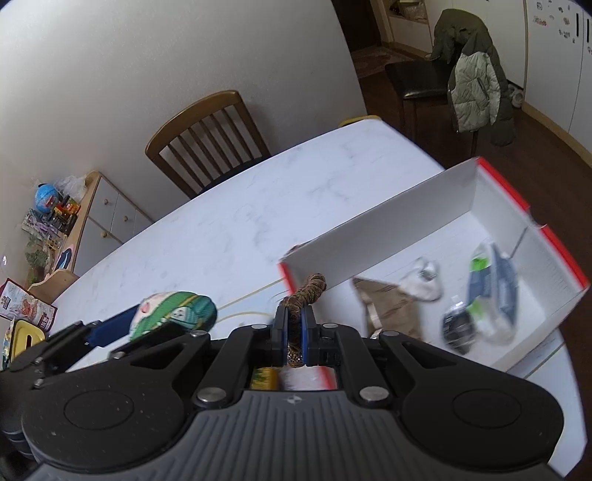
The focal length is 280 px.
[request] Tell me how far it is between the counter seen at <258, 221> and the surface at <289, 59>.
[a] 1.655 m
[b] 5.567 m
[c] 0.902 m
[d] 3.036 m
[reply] c
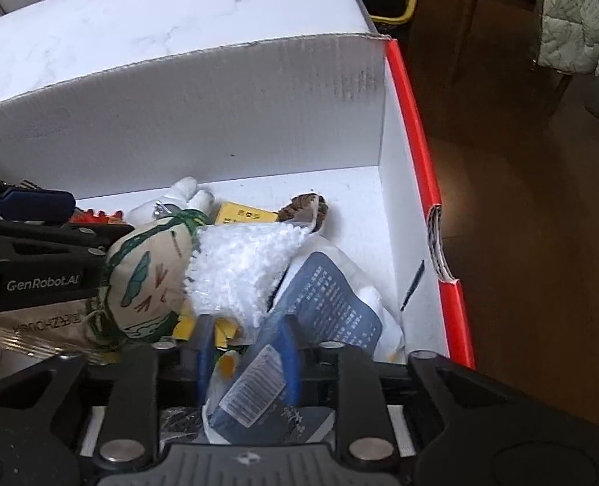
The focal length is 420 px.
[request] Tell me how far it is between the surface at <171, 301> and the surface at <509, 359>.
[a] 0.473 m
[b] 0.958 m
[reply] b
